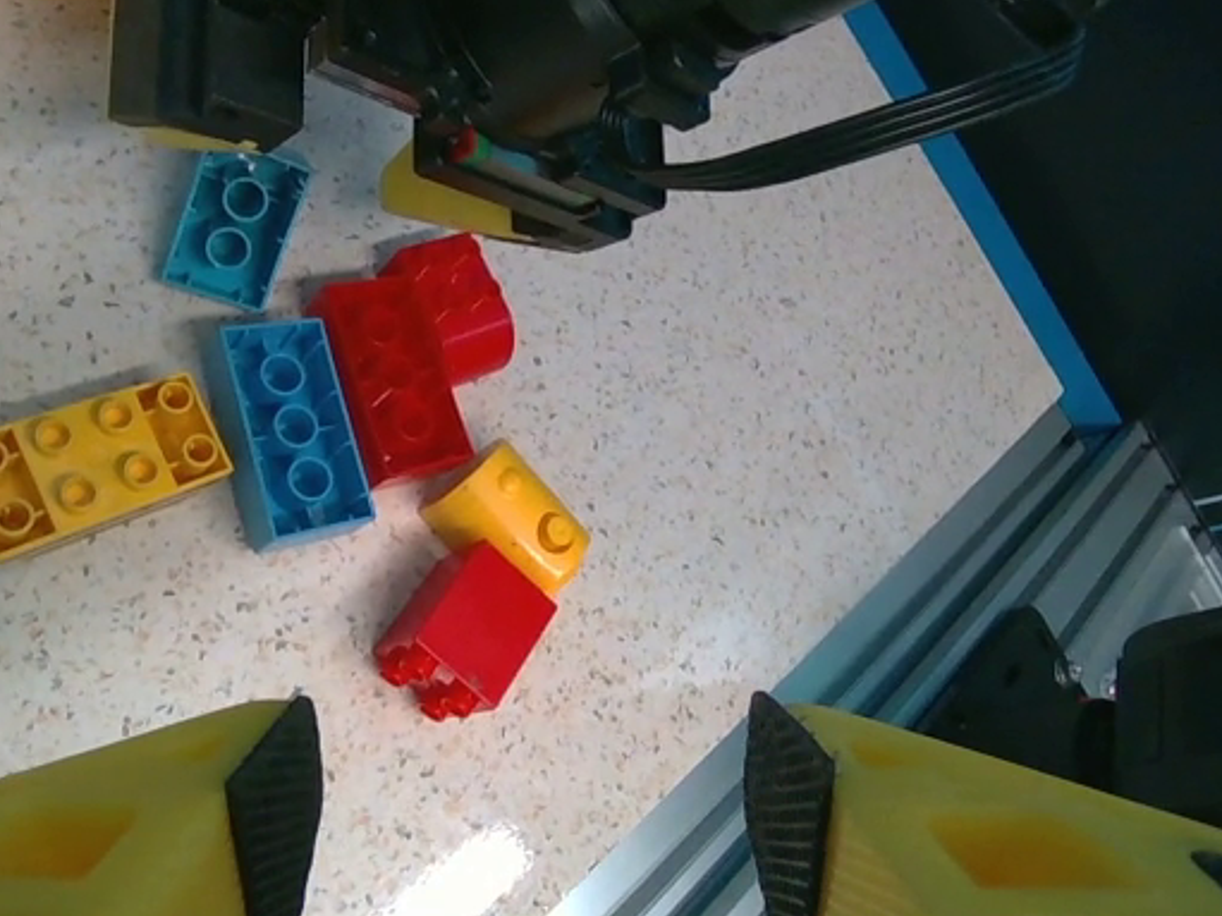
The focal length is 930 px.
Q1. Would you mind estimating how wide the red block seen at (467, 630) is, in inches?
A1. about 1.6in

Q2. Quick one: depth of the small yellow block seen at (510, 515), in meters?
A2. about 0.287m

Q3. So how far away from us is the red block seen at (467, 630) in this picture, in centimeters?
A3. about 26.3cm

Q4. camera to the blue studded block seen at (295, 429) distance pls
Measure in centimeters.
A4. about 27.3cm

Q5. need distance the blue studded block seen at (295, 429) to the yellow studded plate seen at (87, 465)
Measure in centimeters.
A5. about 5.8cm

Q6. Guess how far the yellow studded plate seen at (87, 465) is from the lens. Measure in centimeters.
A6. about 23.7cm

